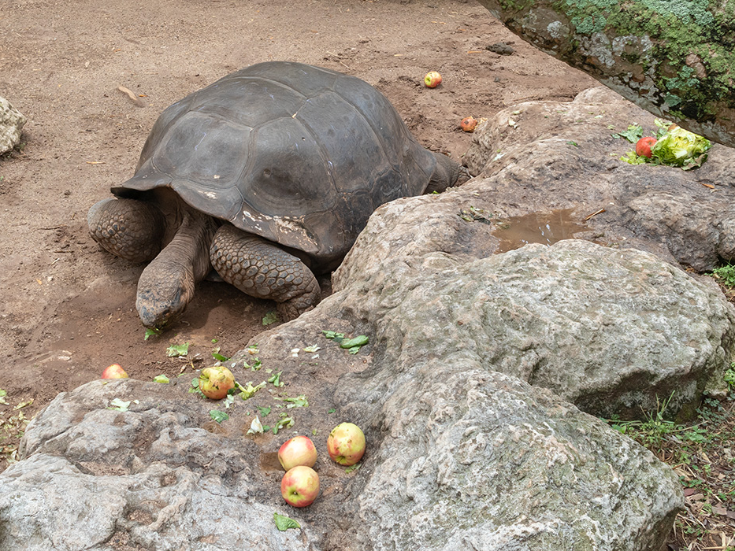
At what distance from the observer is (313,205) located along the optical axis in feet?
14.9

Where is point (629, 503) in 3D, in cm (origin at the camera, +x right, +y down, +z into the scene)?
(77, 67, 189)

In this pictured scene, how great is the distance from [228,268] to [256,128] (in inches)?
38.9

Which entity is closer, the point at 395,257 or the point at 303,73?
the point at 395,257

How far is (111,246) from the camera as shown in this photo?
15.4ft

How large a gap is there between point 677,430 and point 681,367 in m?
0.29

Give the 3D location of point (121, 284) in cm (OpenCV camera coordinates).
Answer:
(-179, 7, 475)

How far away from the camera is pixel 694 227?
3693mm

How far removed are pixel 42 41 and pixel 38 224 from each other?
14.9 ft

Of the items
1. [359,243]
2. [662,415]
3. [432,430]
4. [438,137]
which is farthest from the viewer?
[438,137]

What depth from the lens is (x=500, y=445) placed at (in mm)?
1946

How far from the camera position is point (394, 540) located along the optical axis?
1909mm

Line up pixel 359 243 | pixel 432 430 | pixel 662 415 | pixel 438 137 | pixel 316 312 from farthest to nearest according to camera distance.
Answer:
pixel 438 137, pixel 359 243, pixel 316 312, pixel 662 415, pixel 432 430

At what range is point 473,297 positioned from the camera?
8.87 ft

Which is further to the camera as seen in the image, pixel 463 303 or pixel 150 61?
pixel 150 61

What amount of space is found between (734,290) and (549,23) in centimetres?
242

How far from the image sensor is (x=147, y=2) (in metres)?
10.0

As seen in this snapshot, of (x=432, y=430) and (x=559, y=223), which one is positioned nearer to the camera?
(x=432, y=430)

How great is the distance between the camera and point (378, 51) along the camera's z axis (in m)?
8.97

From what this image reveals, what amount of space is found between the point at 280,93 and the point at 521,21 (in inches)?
127

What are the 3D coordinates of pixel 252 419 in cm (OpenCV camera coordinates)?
(-44, 55, 250)

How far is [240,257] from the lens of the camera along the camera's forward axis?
14.1ft

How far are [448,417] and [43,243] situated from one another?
4.21 metres
